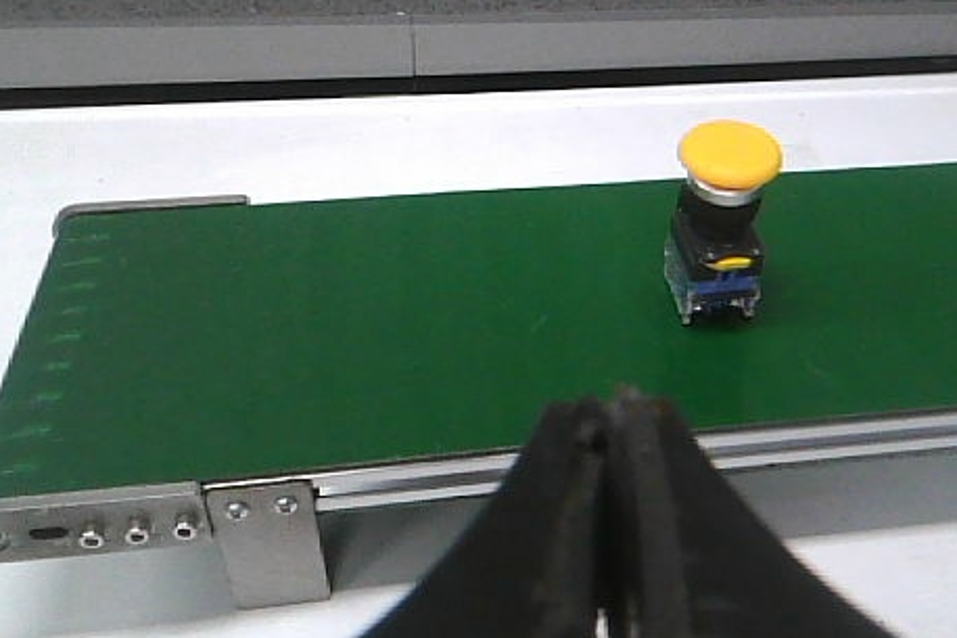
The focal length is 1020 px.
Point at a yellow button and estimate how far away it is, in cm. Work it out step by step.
Pixel: (726, 153)
Endpoints: (680, 154), (780, 154)
Apparent size = 780 - 680 = 100 px
Physical size: about 3.6 cm
Distance from the camera = focal length * physical size / apparent size = 1020 * 3.6 / 100 = 36.7 cm
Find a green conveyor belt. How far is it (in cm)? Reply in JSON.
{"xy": [243, 339], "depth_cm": 38.7}
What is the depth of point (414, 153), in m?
0.604
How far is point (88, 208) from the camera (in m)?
0.440
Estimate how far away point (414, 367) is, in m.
0.380
